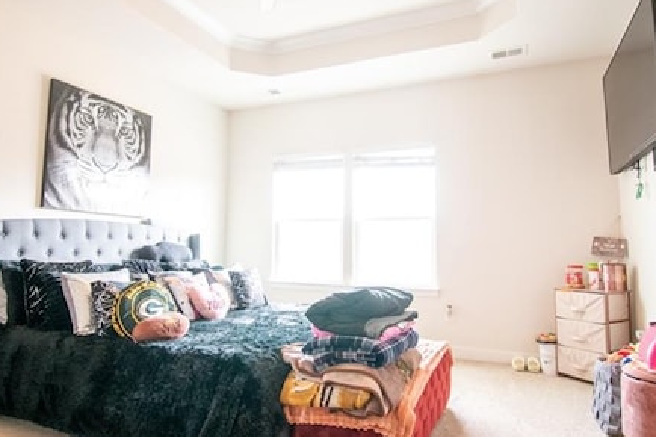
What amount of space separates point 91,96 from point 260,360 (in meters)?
2.84

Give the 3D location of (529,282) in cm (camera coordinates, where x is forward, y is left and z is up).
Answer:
(404, -187, -58)

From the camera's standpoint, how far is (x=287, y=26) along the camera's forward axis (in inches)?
152

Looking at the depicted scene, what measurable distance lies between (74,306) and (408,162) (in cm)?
334

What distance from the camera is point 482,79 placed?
4277mm

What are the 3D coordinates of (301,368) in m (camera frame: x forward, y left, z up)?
(2.03, 0.13, -0.70)

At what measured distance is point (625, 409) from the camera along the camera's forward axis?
2.20 metres

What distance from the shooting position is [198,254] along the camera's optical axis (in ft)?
15.2

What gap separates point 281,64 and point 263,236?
201 cm

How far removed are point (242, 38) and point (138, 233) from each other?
6.88ft

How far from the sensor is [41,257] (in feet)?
10.1

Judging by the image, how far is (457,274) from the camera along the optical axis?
169 inches

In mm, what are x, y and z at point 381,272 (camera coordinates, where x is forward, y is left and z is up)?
(4666, -575, -583)

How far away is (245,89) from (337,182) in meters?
1.45

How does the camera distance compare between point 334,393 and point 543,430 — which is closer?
point 334,393

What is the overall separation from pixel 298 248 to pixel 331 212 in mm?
593

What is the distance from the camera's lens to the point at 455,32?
3.62 meters

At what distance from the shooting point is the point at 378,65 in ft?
13.3

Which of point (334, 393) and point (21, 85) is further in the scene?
point (21, 85)

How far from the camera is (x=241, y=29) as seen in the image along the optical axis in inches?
154

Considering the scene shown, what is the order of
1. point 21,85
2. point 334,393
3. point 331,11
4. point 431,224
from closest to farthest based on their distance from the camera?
point 334,393, point 21,85, point 331,11, point 431,224

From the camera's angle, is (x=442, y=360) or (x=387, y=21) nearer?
(x=442, y=360)

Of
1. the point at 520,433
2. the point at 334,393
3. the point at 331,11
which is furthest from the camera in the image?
the point at 331,11
